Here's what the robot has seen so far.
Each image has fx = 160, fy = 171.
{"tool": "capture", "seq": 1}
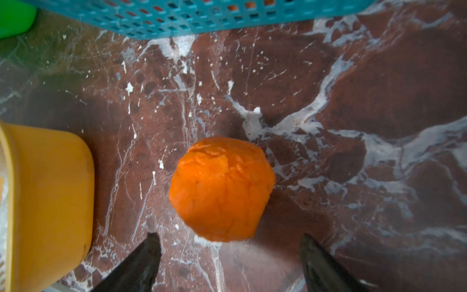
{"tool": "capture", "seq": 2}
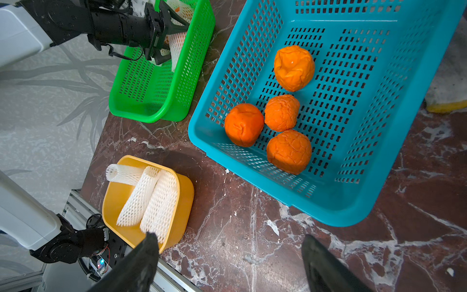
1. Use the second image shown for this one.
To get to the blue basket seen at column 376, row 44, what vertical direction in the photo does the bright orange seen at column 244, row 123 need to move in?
Up
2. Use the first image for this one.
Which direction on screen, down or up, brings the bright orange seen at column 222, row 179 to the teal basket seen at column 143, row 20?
Up
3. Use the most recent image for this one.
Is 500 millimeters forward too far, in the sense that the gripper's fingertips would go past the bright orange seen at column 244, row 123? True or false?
True
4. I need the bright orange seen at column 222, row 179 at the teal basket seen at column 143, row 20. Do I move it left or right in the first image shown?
Left
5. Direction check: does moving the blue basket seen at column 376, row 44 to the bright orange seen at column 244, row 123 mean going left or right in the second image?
Left
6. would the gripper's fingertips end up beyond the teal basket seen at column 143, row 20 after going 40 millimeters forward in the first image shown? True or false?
False
